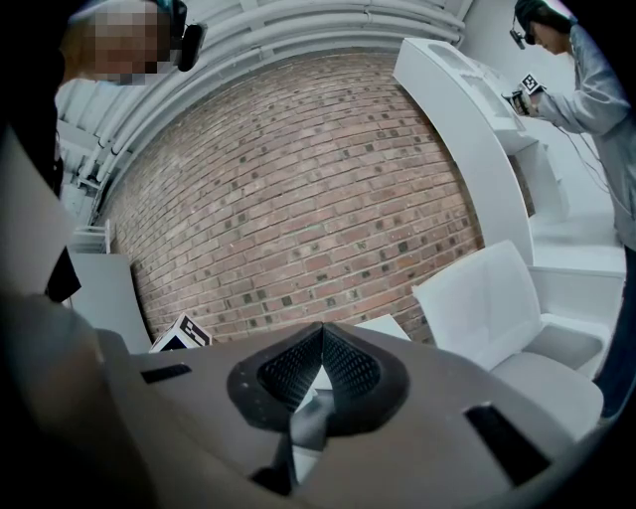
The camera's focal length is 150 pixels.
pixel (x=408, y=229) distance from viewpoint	576mm.
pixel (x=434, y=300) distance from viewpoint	332mm.
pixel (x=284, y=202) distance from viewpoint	613mm.
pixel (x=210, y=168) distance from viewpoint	643mm.
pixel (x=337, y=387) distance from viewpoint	76mm.
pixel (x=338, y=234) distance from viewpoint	598mm.
